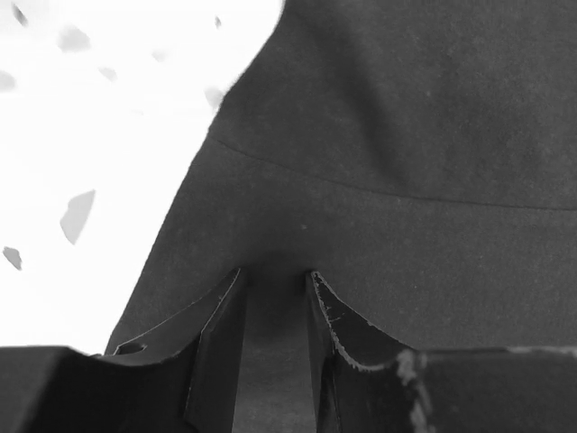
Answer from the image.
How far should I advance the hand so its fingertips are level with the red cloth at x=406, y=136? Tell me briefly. About 2.9 cm.
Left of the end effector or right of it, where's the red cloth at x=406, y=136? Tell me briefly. Right, judging by the image.
